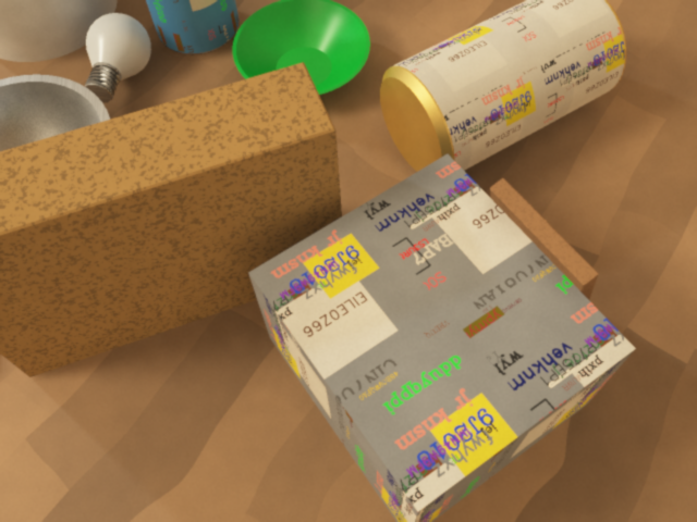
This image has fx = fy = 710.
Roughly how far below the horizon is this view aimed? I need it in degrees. 61
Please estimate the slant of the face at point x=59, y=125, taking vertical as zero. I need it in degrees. 35
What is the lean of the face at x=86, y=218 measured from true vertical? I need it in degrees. 0
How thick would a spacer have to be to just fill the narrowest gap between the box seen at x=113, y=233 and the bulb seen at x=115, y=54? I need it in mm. 110
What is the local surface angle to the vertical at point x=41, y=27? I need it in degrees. 7
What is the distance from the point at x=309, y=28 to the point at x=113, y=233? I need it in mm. 227
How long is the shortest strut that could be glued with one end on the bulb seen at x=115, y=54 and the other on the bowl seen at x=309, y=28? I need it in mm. 52
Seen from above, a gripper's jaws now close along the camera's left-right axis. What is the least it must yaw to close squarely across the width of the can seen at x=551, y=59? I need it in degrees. 61
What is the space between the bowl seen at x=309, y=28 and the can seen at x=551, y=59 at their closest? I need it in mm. 26
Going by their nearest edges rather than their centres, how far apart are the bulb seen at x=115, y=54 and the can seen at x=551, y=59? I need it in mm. 148
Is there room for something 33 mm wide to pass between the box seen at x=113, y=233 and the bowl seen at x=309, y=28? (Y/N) Y
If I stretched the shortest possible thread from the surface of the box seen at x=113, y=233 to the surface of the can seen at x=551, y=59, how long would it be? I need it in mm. 57
